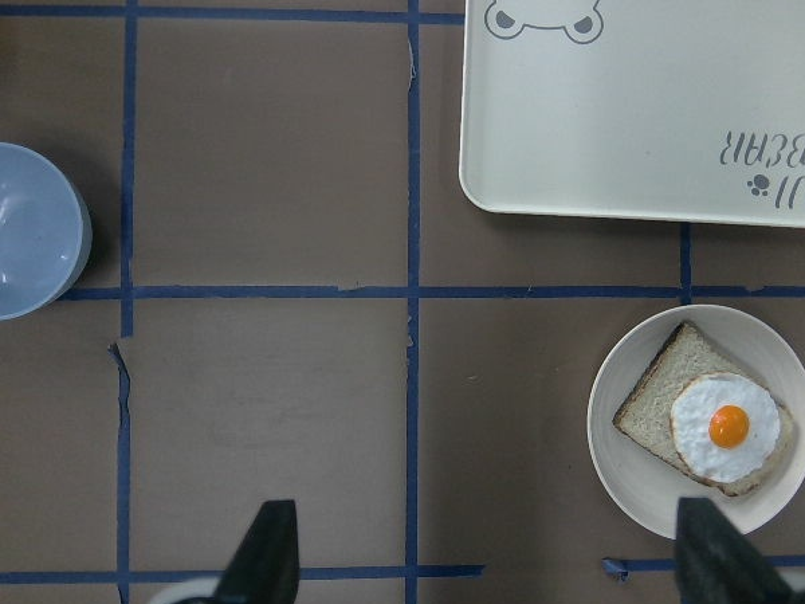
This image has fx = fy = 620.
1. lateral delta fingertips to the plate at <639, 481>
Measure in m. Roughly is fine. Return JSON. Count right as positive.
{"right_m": 0.16}
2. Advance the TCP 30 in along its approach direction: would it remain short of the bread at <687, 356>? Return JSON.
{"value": false}
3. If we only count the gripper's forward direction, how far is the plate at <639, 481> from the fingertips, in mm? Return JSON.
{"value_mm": 359}
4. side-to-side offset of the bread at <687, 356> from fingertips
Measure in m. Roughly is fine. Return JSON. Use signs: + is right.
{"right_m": 0.20}
